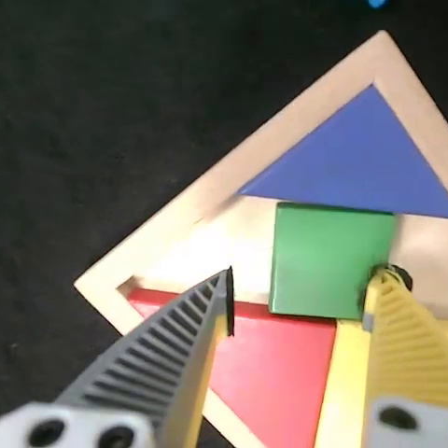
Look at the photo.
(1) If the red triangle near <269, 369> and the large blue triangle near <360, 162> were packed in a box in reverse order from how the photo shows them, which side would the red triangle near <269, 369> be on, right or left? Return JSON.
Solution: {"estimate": "right"}
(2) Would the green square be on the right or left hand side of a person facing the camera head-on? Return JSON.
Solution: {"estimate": "left"}
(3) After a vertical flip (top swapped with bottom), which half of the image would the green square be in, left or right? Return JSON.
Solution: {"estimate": "right"}
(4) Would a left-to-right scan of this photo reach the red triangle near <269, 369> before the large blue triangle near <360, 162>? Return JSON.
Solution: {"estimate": "yes"}
